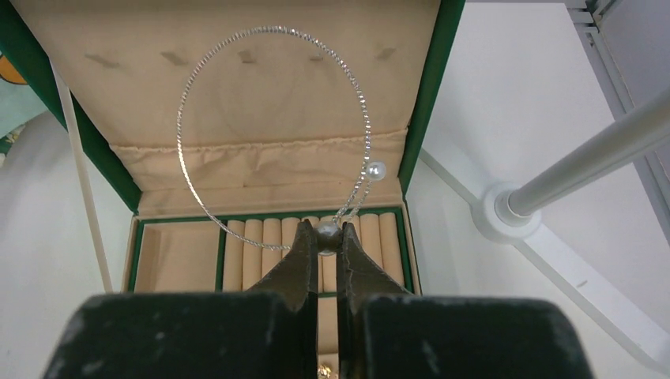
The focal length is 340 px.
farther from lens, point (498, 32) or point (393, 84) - point (498, 32)
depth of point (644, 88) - 45 centimeters
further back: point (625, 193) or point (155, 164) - point (625, 193)
